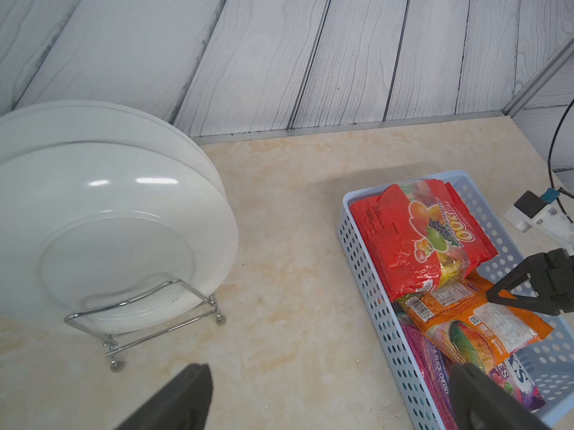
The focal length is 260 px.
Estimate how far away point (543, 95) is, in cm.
68.3
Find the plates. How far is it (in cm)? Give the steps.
Position in the image: (91, 219)
Opposite edges: (65, 144), (109, 303)
Apparent size = sqrt((109 - 65)**2 + (303 - 144)**2) = 165 px
Real size ~ 13.0 cm
Depth = focal length * real size / apparent size = 260 * 13.0 / 165 = 20.5 cm
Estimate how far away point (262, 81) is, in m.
0.43
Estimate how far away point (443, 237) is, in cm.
34.2
